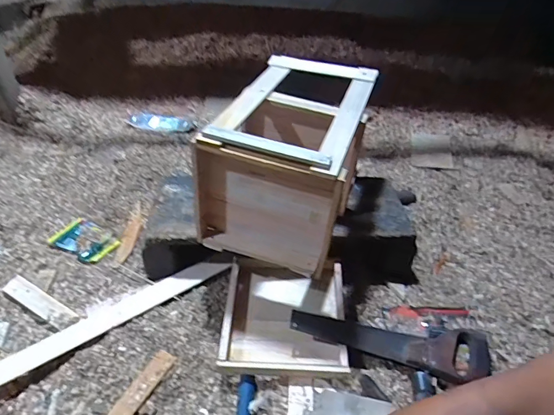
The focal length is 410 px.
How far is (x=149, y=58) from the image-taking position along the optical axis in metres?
1.249

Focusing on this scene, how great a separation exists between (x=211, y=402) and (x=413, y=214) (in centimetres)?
64.1

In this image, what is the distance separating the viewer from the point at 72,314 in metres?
0.694

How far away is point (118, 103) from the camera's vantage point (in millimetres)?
1189

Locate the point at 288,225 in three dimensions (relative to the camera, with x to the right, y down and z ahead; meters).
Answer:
(0.017, 0.029, 0.649)

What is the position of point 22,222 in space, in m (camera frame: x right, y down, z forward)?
(-0.557, 0.033, 0.870)

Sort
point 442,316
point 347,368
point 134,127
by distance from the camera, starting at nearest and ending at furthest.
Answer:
point 347,368
point 442,316
point 134,127

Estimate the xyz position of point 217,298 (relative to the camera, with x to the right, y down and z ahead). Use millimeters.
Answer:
(-113, 172, 767)

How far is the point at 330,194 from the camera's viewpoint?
59.6 cm

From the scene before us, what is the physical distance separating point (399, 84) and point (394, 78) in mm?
33

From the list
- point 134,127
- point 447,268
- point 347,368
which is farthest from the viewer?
point 134,127

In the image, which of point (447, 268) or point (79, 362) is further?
point (447, 268)

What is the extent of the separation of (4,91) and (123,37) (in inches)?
15.15

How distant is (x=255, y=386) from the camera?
2.105 feet

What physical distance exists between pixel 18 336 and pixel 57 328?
7.0cm

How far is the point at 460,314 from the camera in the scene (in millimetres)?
772

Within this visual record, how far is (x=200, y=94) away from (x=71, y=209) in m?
0.547

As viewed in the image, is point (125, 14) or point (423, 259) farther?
point (125, 14)

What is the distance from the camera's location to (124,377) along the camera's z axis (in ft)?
2.067

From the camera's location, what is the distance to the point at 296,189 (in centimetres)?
60.4

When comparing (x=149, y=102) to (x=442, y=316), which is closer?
(x=442, y=316)

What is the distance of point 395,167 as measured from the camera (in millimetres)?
1134

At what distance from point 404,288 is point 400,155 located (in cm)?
48.5
